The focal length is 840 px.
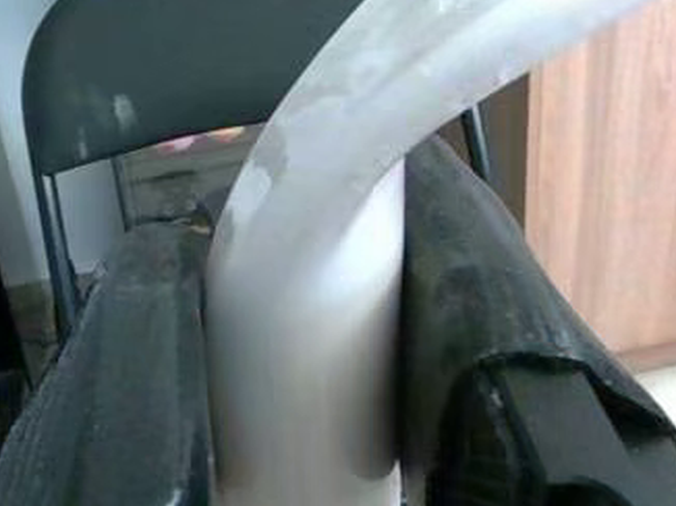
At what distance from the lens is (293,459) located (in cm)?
7.8

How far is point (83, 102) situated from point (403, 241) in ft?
2.317

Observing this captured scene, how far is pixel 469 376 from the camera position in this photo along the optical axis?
0.215 feet

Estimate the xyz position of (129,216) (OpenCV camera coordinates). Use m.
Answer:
(-0.301, -0.052, 1.170)

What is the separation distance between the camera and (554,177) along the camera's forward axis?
106.2cm

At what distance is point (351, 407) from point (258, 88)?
2.395 ft

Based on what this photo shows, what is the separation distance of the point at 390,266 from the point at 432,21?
0.81 inches

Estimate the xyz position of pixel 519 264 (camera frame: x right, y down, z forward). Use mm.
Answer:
(15, 1, 74)

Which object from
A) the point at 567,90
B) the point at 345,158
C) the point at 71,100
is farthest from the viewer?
the point at 567,90

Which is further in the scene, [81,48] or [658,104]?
[658,104]

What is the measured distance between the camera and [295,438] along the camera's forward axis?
0.076m

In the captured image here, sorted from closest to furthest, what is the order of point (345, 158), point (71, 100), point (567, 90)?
point (345, 158)
point (71, 100)
point (567, 90)

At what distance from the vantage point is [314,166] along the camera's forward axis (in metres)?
0.064

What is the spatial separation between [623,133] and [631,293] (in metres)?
0.223

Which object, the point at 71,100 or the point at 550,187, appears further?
the point at 550,187

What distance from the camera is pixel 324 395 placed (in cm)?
7.4

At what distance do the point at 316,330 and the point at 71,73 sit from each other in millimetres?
717

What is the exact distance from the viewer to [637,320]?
1180mm

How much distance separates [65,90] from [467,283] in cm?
71.6

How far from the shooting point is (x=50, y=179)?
72.5cm

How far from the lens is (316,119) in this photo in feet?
0.207

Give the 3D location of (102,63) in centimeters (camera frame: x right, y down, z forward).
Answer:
(-21.4, -17.3, 73.5)

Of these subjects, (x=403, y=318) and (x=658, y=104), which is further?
(x=658, y=104)
